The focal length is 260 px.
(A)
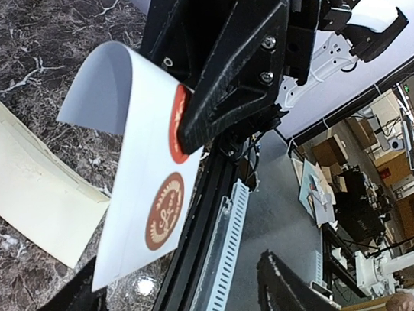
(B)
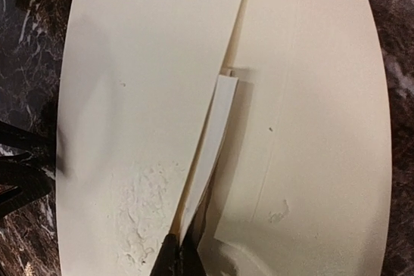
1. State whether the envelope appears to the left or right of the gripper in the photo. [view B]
right
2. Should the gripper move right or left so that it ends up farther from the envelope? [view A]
right
